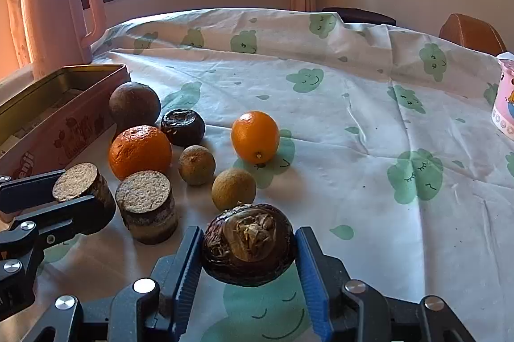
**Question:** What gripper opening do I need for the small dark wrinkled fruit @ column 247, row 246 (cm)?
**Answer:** ~4 centimeters

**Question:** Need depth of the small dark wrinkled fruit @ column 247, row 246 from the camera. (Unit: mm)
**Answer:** ~102 millimeters

